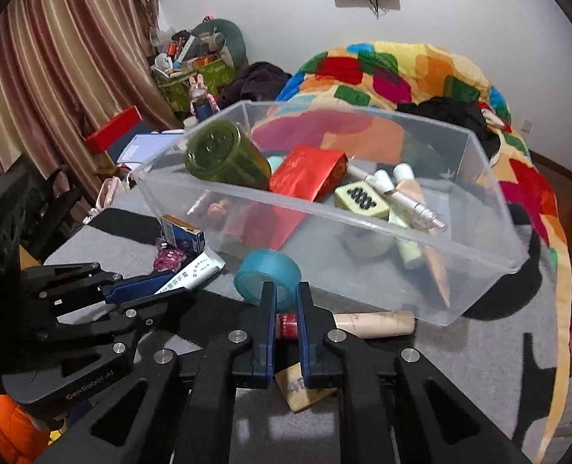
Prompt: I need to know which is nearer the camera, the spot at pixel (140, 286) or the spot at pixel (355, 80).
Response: the spot at pixel (140, 286)

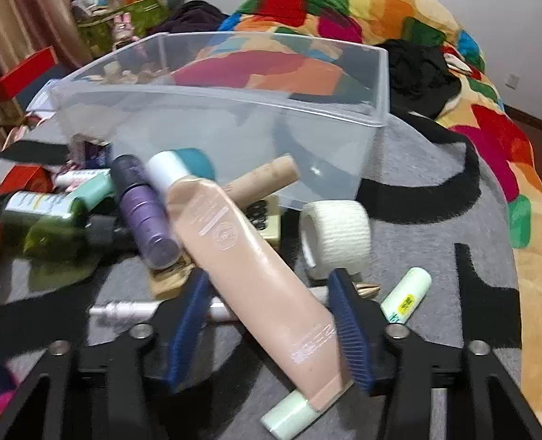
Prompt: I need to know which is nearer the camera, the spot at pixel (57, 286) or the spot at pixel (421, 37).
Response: the spot at pixel (57, 286)

